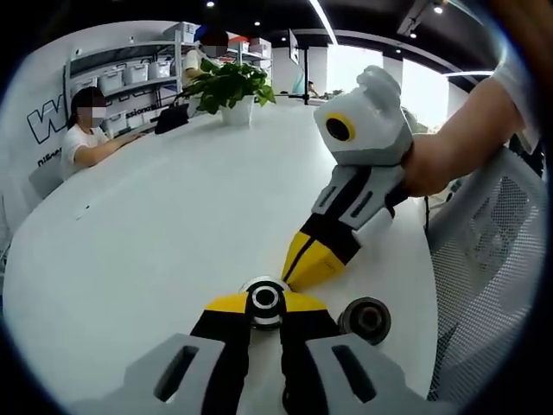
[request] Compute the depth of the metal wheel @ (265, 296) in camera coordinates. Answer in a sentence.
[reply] It's about 4.9 in away.
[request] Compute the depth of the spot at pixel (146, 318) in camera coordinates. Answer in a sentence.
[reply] It's about 4.4 in away.
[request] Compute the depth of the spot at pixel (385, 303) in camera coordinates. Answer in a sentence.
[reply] It's about 5.0 in away.
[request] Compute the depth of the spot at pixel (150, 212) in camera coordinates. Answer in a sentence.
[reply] It's about 9.2 in away.
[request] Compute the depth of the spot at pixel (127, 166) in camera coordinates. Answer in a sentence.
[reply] It's about 16.3 in away.
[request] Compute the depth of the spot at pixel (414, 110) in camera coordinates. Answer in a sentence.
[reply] It's about 128.2 in away.
